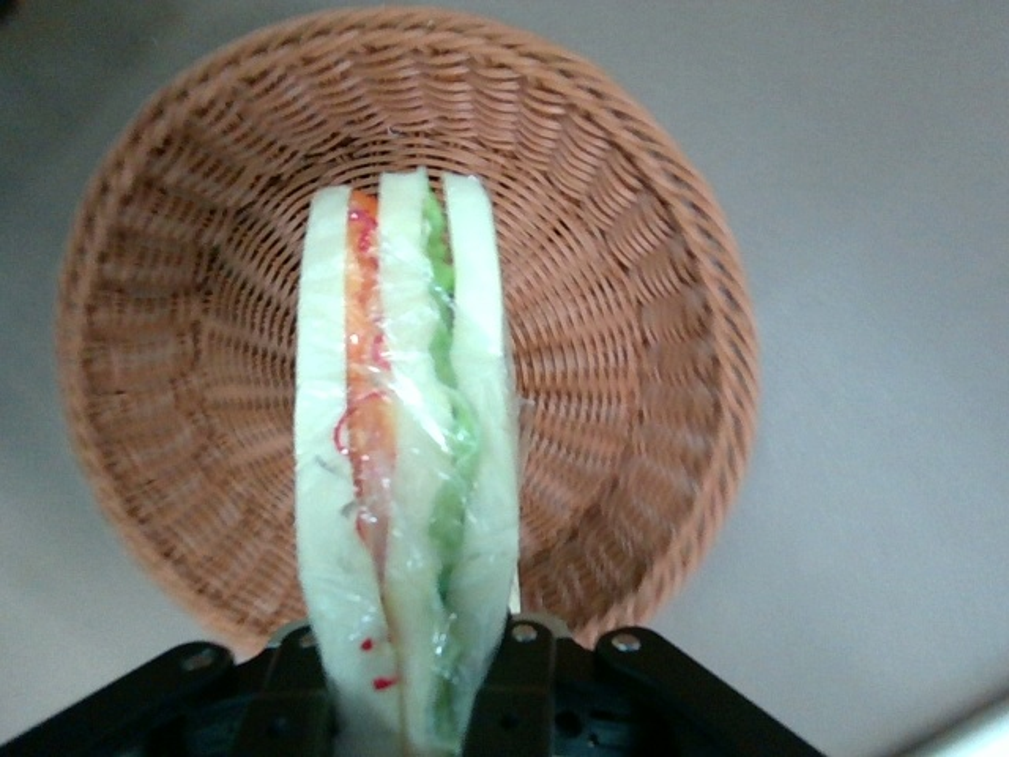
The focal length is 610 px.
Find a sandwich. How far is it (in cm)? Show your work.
Position in the image: (407, 456)
Opposite edges: (295, 465), (516, 461)
Span in pixels = sqrt((516 - 295)^2 + (465 - 461)^2) = 221 px
True span: about 3.8 cm
Distance = focal length * true span / span in pixels = 610 * 3.8 / 221 = 10.5 cm
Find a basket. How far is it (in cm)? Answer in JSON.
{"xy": [631, 300], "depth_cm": 28.2}
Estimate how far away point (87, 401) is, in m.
0.261
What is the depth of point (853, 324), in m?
0.289
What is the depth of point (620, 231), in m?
0.263
